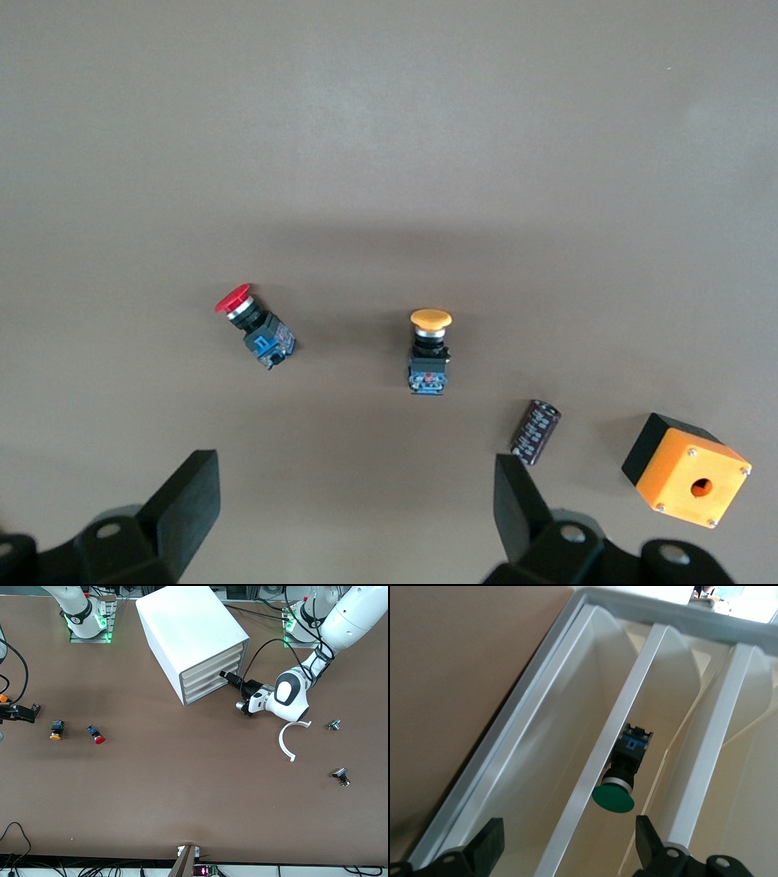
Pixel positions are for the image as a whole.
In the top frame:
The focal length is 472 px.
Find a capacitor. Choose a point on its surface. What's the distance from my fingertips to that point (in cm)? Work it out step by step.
Where the fingertips would meet: at (361, 465), depth ≈ 16.4 cm
Capacitor: at (534, 429), depth ≈ 47.9 cm
Forward = object depth - fingertip depth = 47.9 - 16.4 = 31.5 cm
Right of the fingertips ≈ 15.6 cm
Down from the fingertips ≈ 7.9 cm
Straight-line distance = √(forward² + right² + down²) = √(31.5² + 15.6² + 7.9²) = 36.0 cm
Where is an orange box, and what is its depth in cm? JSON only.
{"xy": [683, 469], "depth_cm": 44.9}
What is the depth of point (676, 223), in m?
0.449
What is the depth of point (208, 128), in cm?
41.8
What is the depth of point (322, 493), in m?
0.521
